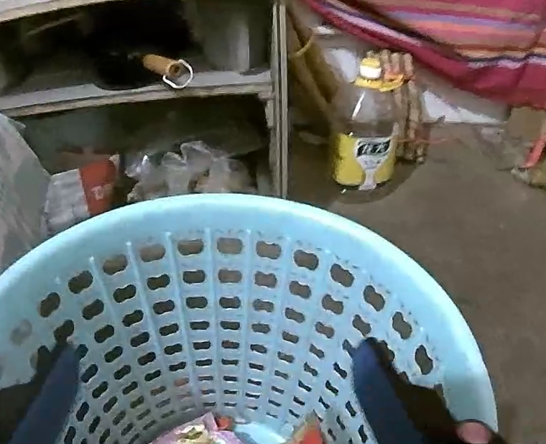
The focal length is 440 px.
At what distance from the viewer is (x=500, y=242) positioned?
97.8 centimetres

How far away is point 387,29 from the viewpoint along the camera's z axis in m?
1.043

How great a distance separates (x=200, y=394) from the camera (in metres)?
0.348

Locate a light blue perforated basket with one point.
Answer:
(212, 225)

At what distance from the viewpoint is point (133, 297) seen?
0.881ft

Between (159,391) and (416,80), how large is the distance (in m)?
1.161

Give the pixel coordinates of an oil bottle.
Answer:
[367, 140]

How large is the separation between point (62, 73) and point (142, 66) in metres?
0.245

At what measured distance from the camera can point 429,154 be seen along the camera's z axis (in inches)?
48.84

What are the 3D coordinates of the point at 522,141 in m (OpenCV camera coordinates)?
(0.843, -0.265, 1.294)

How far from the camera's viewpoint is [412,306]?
0.217 m

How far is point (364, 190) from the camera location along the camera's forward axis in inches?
41.20

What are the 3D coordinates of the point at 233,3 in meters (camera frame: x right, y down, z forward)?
(-0.056, -0.363, 0.672)

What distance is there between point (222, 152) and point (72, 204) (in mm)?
340

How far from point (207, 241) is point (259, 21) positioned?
538 millimetres

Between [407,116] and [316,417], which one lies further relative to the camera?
[407,116]

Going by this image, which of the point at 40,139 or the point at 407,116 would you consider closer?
the point at 40,139

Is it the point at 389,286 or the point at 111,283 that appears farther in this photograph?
the point at 111,283

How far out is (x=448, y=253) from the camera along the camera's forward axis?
0.949 meters
